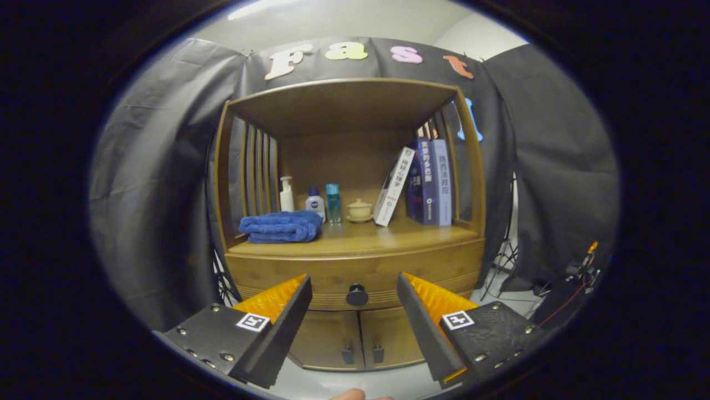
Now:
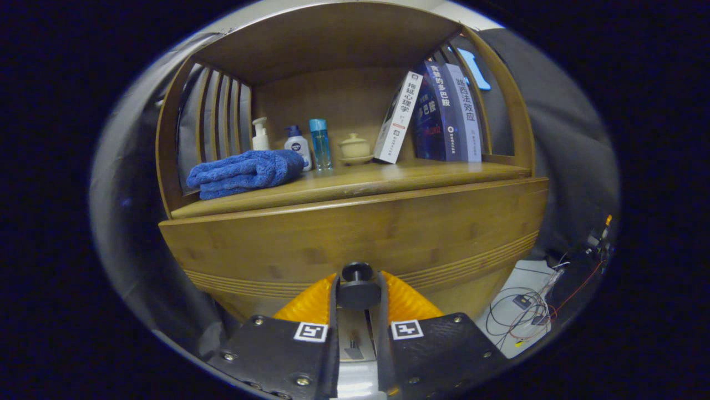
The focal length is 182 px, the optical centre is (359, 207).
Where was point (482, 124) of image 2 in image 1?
[454, 195]
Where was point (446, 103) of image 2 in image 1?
[428, 179]
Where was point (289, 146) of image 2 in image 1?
[309, 204]
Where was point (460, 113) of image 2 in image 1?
[437, 187]
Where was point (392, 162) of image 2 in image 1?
[385, 225]
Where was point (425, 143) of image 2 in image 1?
[412, 207]
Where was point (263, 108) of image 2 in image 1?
[286, 159]
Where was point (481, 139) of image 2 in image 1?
[452, 207]
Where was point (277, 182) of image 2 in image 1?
[309, 240]
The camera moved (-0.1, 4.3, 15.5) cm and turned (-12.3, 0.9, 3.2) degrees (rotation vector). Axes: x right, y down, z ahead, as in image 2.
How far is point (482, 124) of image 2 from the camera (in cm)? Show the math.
Same point in image 1: (454, 195)
Lens distortion: too large to triangulate
Estimated depth ≈ 25.0 cm
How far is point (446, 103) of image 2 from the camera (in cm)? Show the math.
Same point in image 1: (428, 179)
Lens distortion: too large to triangulate
Estimated depth ≈ 26.8 cm
